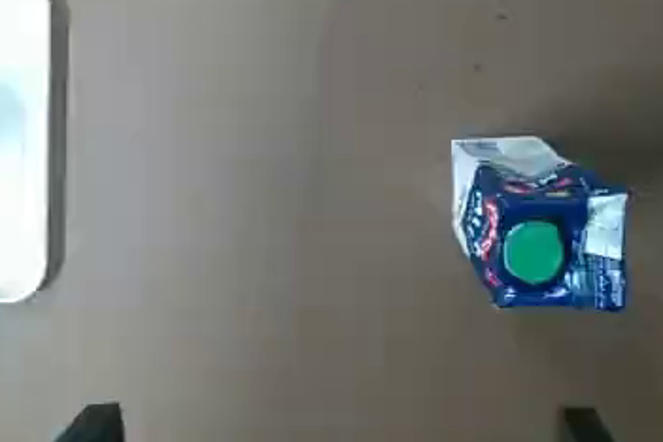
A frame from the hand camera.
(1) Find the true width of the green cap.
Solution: 1.3 inches
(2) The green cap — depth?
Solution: 16.0 inches
